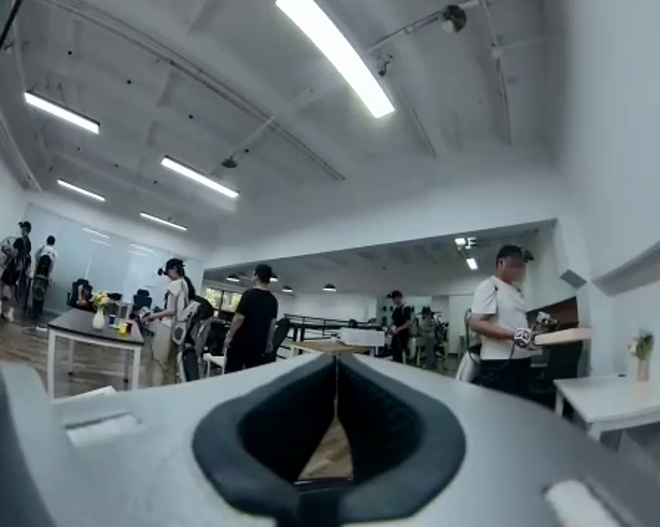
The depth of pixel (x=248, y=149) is 10.6 feet.
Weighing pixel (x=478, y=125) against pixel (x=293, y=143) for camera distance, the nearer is pixel (x=478, y=125).
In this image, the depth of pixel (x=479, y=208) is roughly 7.0 feet.
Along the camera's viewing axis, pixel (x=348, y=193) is 11.3 feet out.
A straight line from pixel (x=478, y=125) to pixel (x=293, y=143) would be 7.9 feet long.
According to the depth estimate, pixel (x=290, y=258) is 13.2 feet from the camera.
